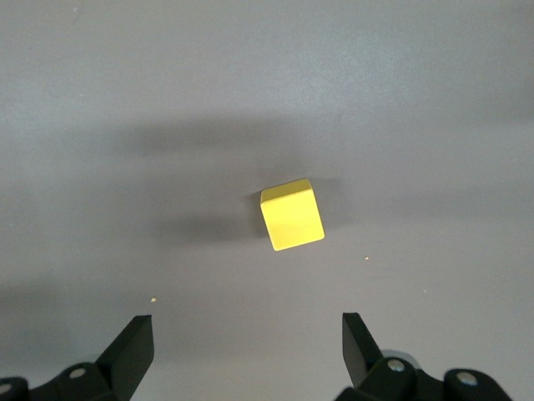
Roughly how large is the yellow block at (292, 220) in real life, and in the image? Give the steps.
Physical size ≈ 5.9 cm
Edges: (283, 185), (299, 244)
Size in pixels = √((299 − 283)² + (244 − 185)²) = 61 px
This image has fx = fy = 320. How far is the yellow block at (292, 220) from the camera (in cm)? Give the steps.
Distance = focal length × physical size / size in pixels = 320 × 5.9 / 61 = 31.0 cm
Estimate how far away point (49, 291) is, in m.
0.368
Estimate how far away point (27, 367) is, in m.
0.398
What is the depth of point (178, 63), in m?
0.300
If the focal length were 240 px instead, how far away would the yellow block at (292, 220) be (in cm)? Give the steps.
Distance = focal length × physical size / size in pixels = 240 × 5.9 / 61 = 23.2 cm
